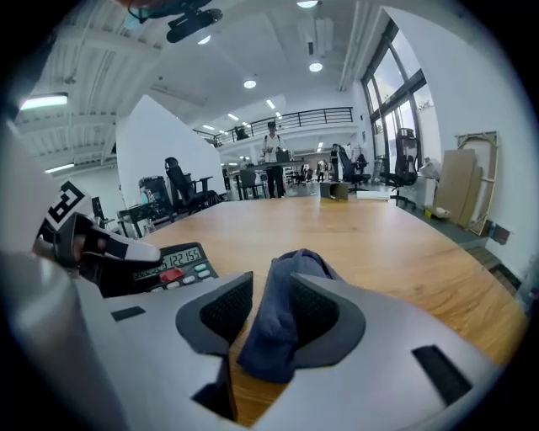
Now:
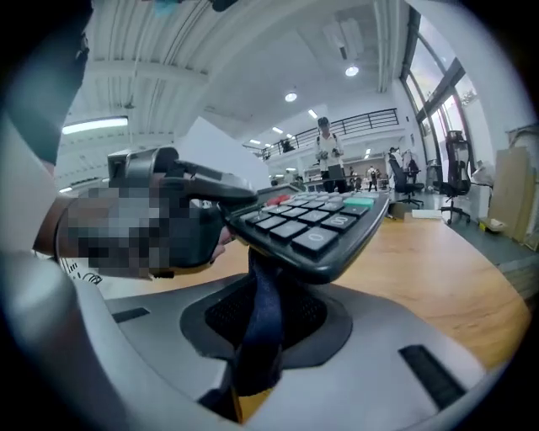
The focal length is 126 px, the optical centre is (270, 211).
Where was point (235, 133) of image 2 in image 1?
[186, 117]
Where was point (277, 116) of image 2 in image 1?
[233, 102]
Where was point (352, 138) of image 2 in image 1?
[306, 131]
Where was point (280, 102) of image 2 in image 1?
[239, 88]
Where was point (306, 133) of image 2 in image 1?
[263, 122]
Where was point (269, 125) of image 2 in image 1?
[224, 110]
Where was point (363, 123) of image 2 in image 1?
[318, 117]
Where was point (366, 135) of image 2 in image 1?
[320, 129]
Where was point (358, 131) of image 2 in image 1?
[312, 125]
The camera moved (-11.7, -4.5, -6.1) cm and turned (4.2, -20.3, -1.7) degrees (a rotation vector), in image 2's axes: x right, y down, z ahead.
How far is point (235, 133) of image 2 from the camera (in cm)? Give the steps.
In image 1: (186, 117)
Lens distortion: too large to triangulate
Depth by eye ≈ 729.2 cm
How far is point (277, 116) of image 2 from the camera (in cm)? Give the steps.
In image 1: (233, 102)
Lens distortion: too large to triangulate
Depth by eye ≈ 598.2 cm
